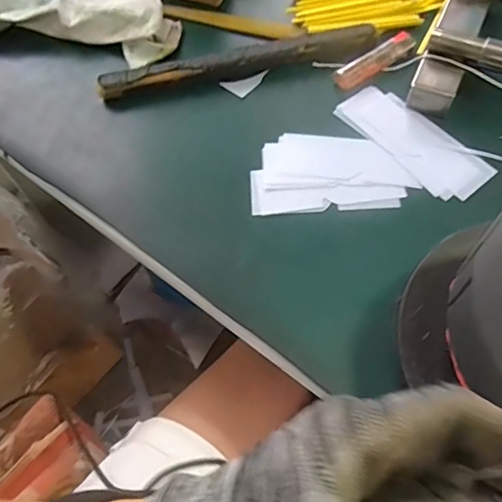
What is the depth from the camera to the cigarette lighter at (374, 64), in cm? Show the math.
Edge pixels: (336, 85), (413, 38)
Physical size across the line of sight ≈ 8.5 cm
Size in pixels = √((413 − 336)² + (85 − 38)²) = 90 px
Focal length ≈ 500 px
Depth = focal length × physical size / size in pixels = 500 × 8.5 / 90 = 47.2 cm
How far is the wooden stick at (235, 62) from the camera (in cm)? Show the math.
Edge pixels: (98, 89), (376, 37)
Physical size across the line of sight ≈ 26.6 cm
Size in pixels = √((376 − 98)² + (89 − 37)²) = 283 px
Depth = focal length × physical size / size in pixels = 500 × 26.6 / 283 = 47.0 cm
